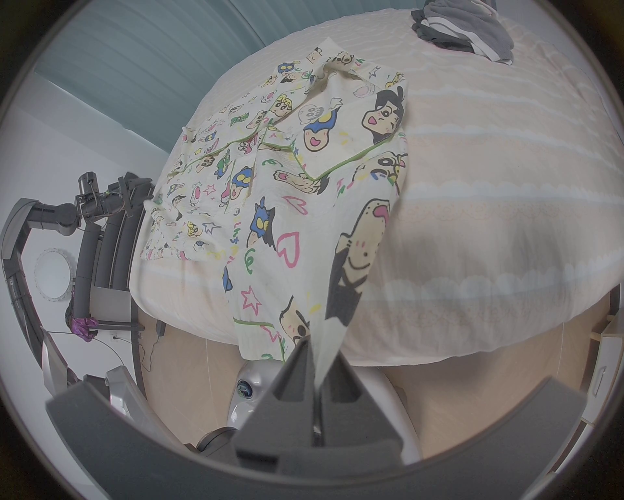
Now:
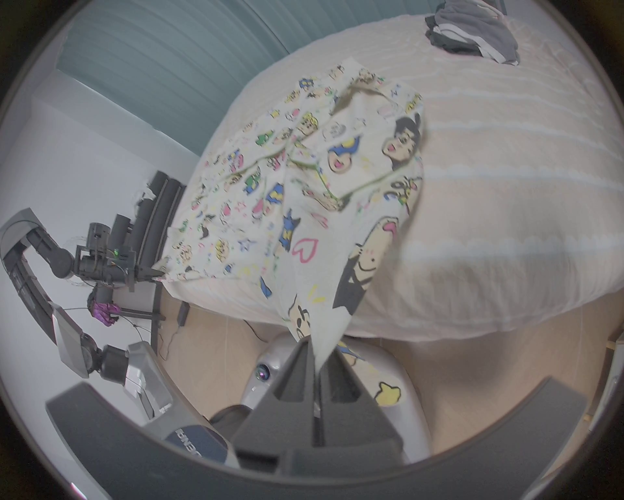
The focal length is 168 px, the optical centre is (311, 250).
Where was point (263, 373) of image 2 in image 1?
[246, 390]
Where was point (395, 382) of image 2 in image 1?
[379, 395]
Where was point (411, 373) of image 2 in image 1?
[395, 375]
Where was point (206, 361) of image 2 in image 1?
[190, 371]
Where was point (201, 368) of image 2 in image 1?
[186, 378]
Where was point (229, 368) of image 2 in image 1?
[214, 377]
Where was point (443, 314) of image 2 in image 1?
[428, 357]
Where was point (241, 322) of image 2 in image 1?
hidden
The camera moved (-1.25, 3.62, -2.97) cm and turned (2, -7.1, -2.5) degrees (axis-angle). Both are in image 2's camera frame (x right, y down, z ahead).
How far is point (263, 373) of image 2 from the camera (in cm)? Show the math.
Match in image 1: (246, 390)
Lens distortion: too large to triangulate
Depth by eye ≈ 34.3 cm
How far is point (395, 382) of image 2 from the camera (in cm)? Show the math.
Match in image 1: (379, 395)
Lens distortion: too large to triangulate
Depth by eye ≈ 23.9 cm
